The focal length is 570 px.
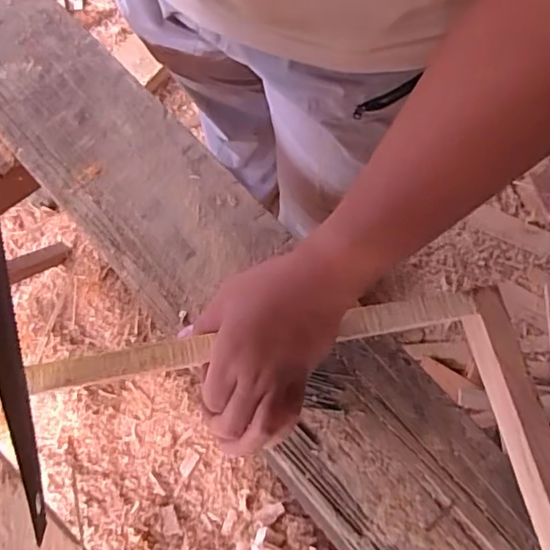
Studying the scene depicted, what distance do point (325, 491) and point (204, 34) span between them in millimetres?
425

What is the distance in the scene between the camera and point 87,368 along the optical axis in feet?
1.528

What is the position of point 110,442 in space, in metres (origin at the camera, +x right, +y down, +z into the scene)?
(-0.277, 0.279, 0.958)

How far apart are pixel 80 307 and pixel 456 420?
71.0 centimetres

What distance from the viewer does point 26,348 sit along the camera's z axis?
0.978 meters

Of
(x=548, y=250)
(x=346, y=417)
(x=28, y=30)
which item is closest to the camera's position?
(x=346, y=417)

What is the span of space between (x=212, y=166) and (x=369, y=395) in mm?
270

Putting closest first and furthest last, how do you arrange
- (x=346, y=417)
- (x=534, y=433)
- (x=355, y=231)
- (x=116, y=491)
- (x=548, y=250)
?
(x=355, y=231) < (x=534, y=433) < (x=346, y=417) < (x=116, y=491) < (x=548, y=250)

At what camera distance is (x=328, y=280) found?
0.427 meters

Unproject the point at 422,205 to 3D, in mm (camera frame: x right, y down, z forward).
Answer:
(94, -46, 381)

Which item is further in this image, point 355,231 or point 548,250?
point 548,250

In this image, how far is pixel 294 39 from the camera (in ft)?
1.549

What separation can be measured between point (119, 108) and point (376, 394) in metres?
0.392

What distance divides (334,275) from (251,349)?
0.281 ft

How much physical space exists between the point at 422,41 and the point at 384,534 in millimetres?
412

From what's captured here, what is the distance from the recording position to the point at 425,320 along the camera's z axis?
505mm

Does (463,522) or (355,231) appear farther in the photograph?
(463,522)

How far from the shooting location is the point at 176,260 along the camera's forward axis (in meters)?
0.560

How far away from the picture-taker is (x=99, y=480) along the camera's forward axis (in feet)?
3.029

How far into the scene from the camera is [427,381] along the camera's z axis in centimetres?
54.6

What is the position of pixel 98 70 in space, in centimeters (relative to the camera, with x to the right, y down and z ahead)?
(-19.7, -22.9, 60.5)

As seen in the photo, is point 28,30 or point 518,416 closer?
point 518,416

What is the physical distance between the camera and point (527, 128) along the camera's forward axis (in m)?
0.332
